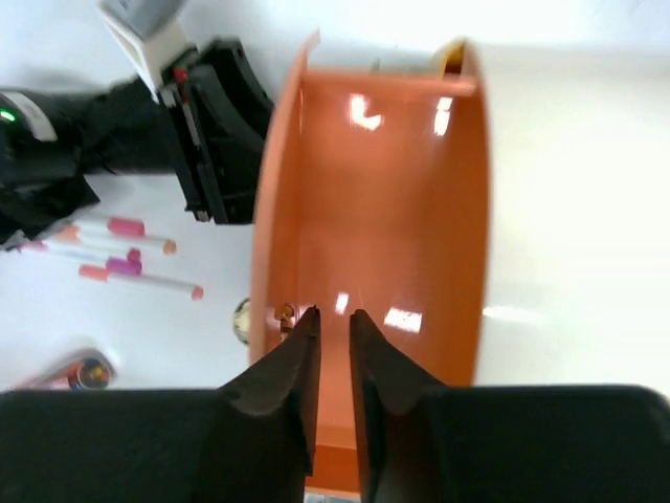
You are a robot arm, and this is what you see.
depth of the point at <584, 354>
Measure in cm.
approx. 11.0 centimeters
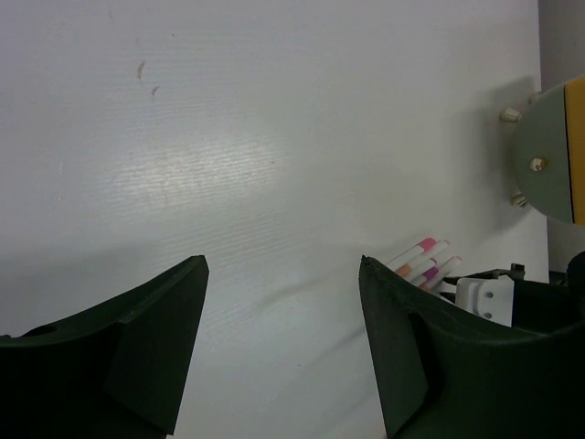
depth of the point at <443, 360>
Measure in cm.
approx. 6.6 centimeters
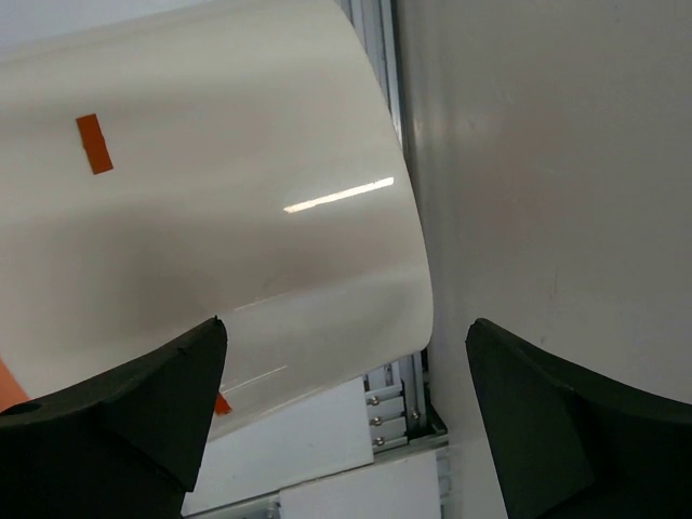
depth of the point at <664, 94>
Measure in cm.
approx. 16.8 centimeters
